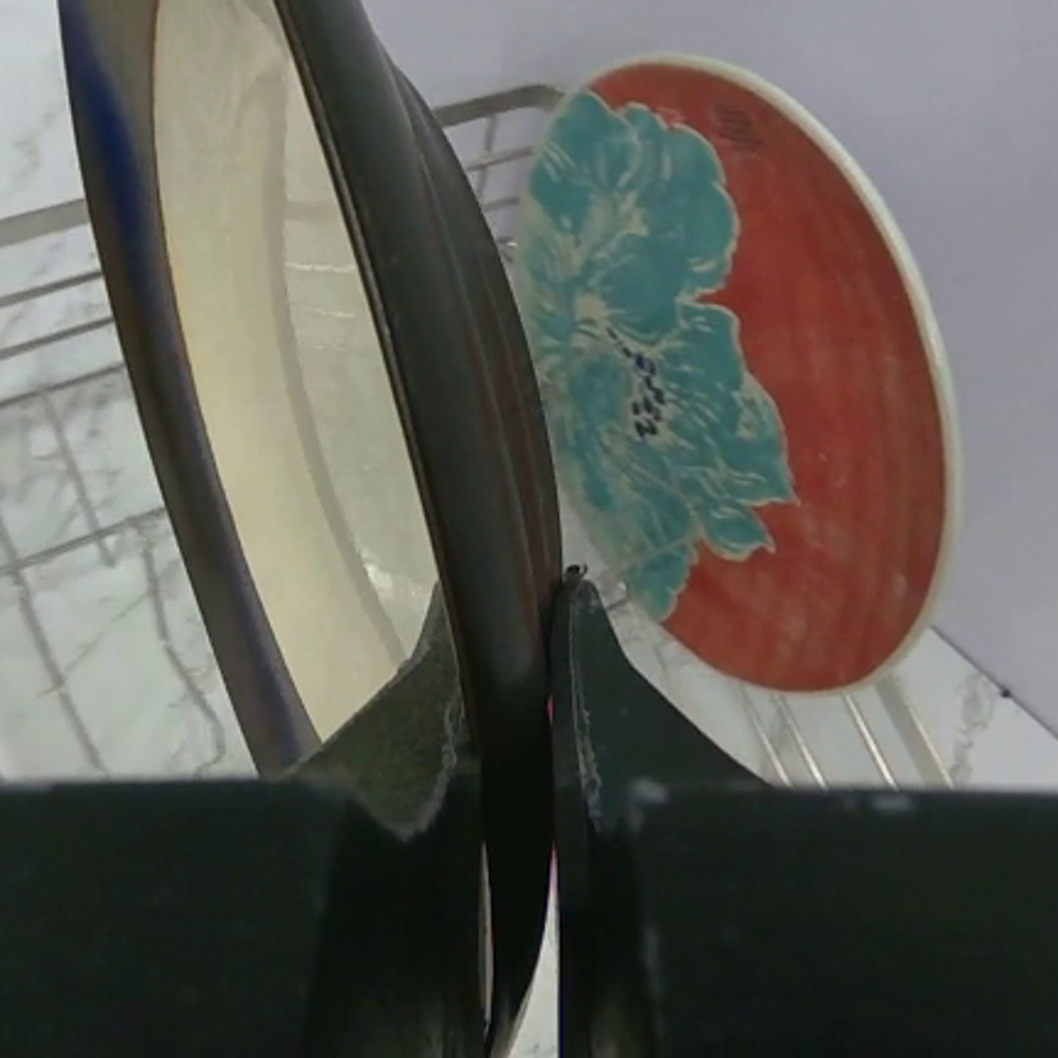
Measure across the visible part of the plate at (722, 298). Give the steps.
Real size ≈ 20.1 cm
Edge pixels: (671, 57), (812, 689)
Size in pixels = √((812 − 671)² + (689 − 57)²) = 648 px
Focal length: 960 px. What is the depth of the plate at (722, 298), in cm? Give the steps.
Depth = focal length × real size ÷ size in pixels = 960 × 20.1 ÷ 648 = 29.8 cm
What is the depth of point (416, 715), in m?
0.090
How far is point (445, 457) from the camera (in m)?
0.089
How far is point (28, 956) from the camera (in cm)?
3.1
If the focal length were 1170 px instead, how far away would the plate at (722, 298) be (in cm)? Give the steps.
Depth = focal length × real size ÷ size in pixels = 1170 × 20.1 ÷ 648 = 36.3 cm
